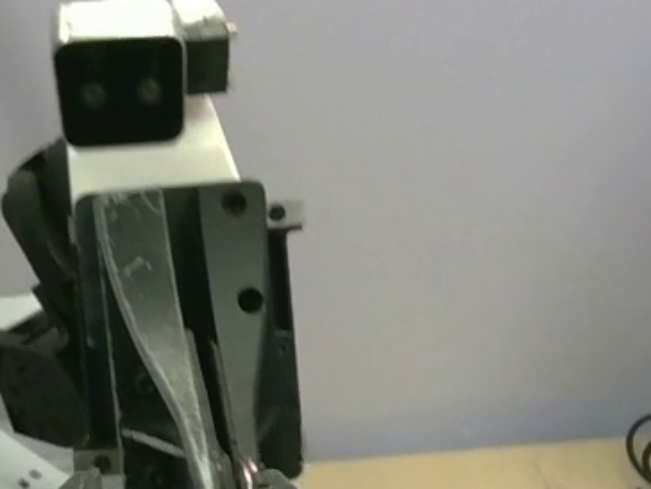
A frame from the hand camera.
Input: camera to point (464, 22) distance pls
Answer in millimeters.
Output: roughly 661 mm
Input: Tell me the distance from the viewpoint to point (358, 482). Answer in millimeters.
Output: roughly 728 mm
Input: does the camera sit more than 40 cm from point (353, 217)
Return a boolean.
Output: true
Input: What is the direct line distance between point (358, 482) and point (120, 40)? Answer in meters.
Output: roughly 0.571 m
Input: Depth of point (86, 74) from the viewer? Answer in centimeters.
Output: roughly 24.7 cm
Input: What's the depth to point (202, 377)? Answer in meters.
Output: roughly 0.216 m
